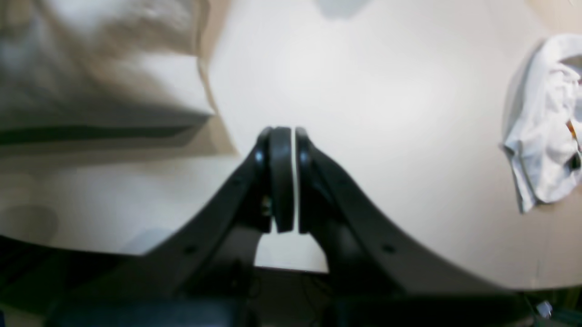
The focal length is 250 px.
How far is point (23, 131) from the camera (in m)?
0.162
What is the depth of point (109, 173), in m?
0.180
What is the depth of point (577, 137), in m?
0.391
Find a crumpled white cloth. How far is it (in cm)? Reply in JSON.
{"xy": [543, 127], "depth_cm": 36.2}
